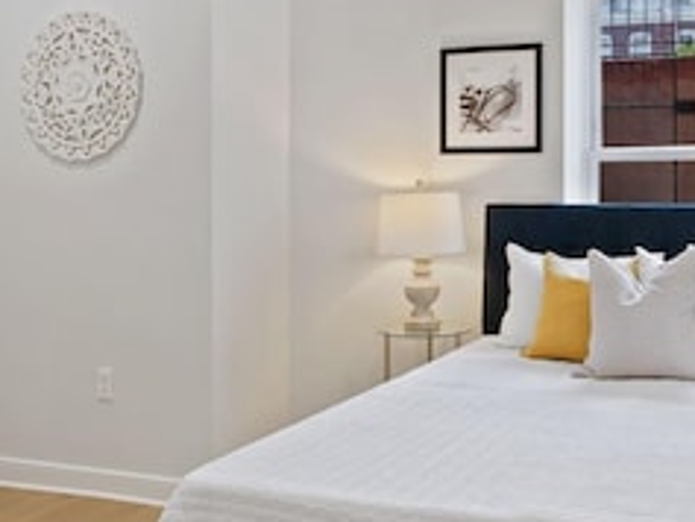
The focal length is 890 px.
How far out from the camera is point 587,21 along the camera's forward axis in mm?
3863

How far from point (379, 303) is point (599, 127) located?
129 centimetres

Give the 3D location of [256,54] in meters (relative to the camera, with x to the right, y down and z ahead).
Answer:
(-0.36, -0.87, 3.83)

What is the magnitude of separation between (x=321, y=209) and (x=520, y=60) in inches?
44.1

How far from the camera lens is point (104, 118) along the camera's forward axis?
387cm

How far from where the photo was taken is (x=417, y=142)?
4162 millimetres

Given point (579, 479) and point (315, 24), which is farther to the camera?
point (315, 24)

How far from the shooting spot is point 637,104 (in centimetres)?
379

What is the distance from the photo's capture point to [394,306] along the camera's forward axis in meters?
4.16

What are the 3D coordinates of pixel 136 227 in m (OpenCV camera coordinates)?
(-0.82, -0.15, 3.84)

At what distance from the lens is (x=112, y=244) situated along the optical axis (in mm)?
3898

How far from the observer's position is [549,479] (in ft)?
6.01

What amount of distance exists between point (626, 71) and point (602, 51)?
0.48 ft

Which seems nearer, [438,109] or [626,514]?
[626,514]

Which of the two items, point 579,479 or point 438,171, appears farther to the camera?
point 438,171

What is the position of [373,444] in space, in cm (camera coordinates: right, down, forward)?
(8, 43, 214)

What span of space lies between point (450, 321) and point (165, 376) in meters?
1.23

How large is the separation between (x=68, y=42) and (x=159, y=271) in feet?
3.43

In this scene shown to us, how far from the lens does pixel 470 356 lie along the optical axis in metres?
3.21

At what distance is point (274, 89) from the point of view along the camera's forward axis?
3.93 metres

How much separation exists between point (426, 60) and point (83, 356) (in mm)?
1968
